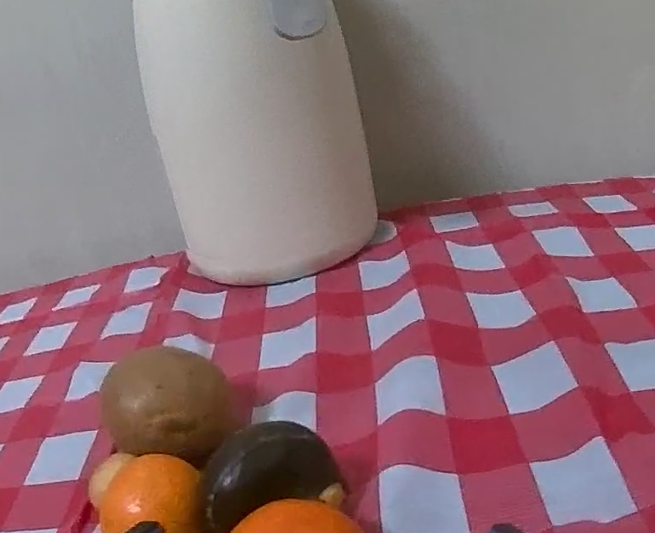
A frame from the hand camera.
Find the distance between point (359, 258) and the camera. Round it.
15 in from the camera.
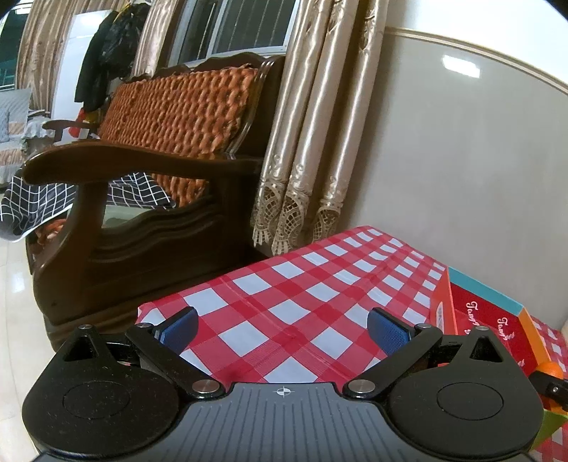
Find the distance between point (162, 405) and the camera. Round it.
2 in from the camera.
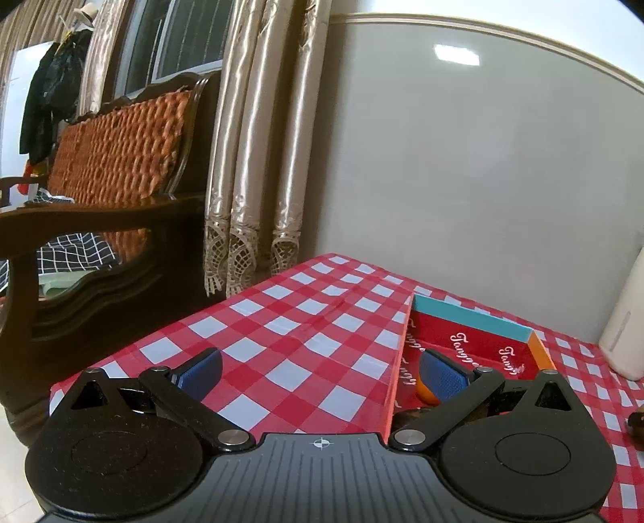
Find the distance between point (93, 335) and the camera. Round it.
19 in from the camera.
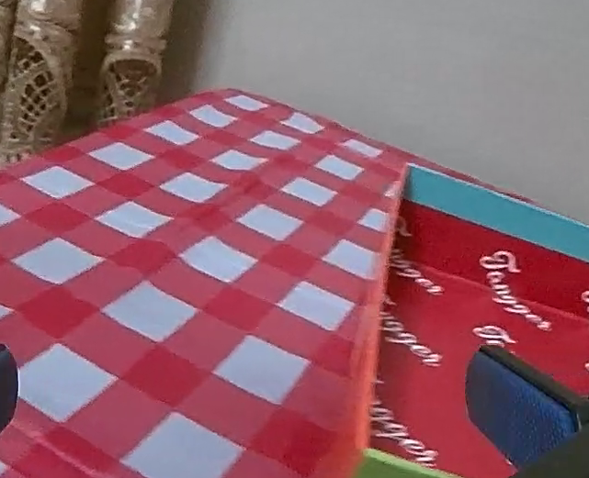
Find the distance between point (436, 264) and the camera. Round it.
15 in from the camera.
